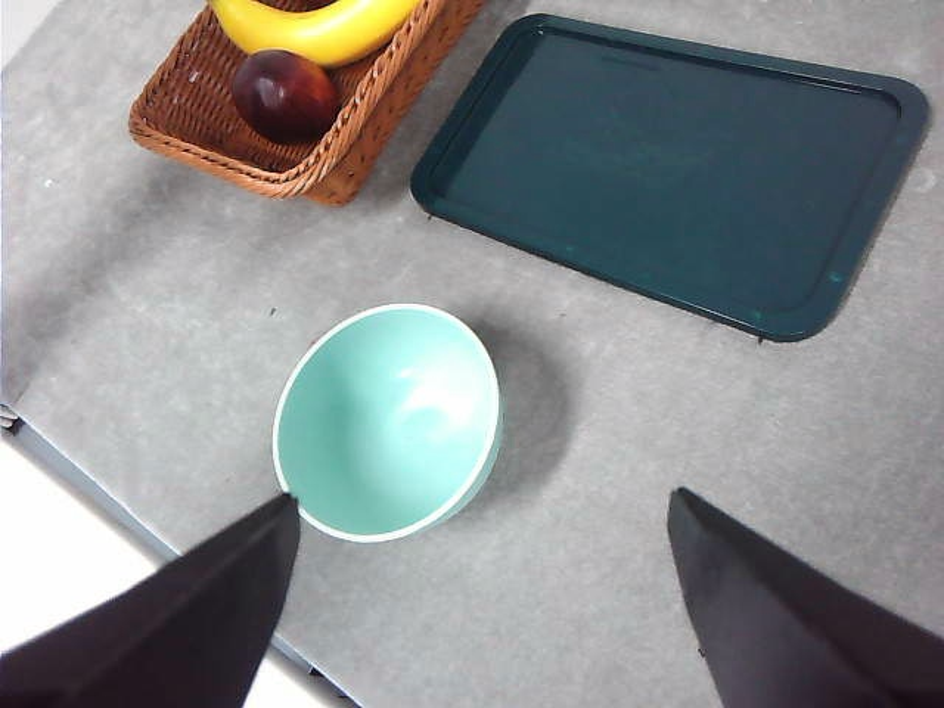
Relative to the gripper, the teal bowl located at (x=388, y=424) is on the left.
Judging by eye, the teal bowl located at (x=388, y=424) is 37.2 centimetres from the camera.
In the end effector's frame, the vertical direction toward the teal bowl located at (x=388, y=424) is down.
